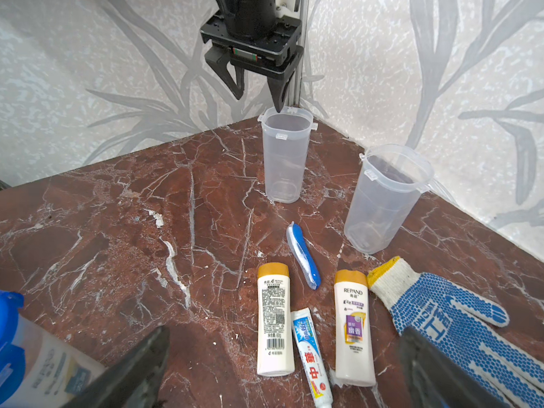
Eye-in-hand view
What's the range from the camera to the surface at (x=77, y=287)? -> Roughly 31.7cm.
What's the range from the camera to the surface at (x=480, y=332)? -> Roughly 26.6cm.
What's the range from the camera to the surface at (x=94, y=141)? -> Roughly 53.8cm.
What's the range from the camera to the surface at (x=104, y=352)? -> Roughly 26.5cm.
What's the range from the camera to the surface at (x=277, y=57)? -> Roughly 24.9cm.
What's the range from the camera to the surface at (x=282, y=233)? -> Roughly 37.8cm.
